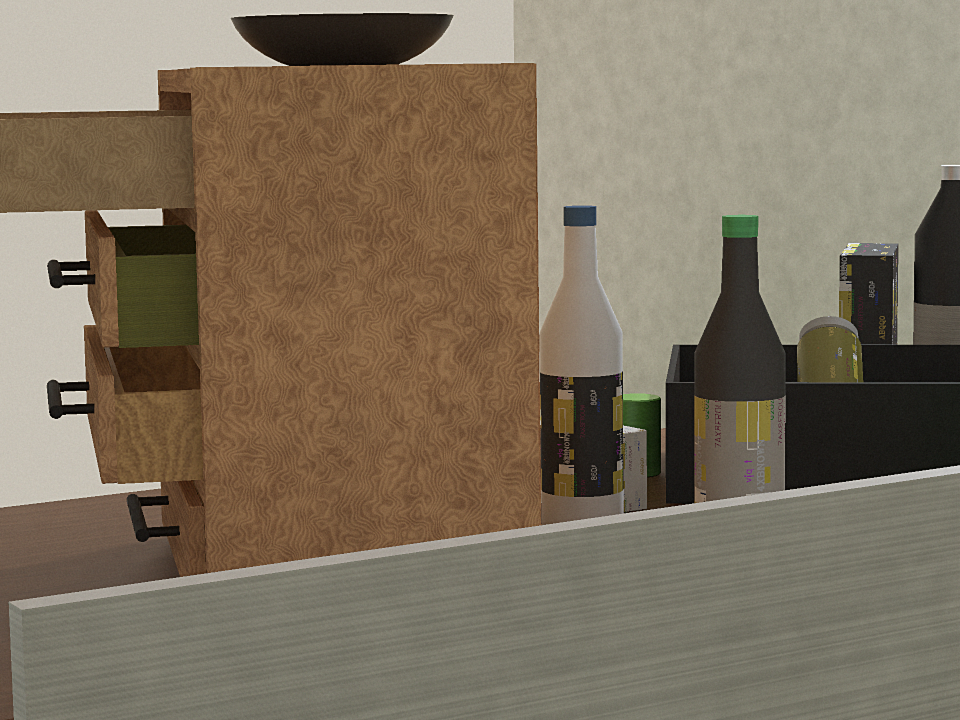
Could you estimate how far the point at x=545, y=540 is from the camera? Reply in plain English.
Answer:
Estimated at 1.24 metres.
What's the as-the-crow-flies distance from the bowl at x=342, y=37 to the bottle at x=739, y=381? Reply in plain English.
Answer:
Around 0.43 metres.
Say how much deeper the bottle at x=739, y=381 sits than the point at x=387, y=554. Reply in plain English.
Answer:
About 0.56 metres further away.
Which of the point at x=818, y=409 and the point at x=191, y=194 is the camera farther from? Reply in plain English.
Answer:
the point at x=818, y=409
How far is the point at x=550, y=341 beyond the point at x=277, y=467 as seen from the camera? Reply in plain English.
Answer:
0.33 metres farther.
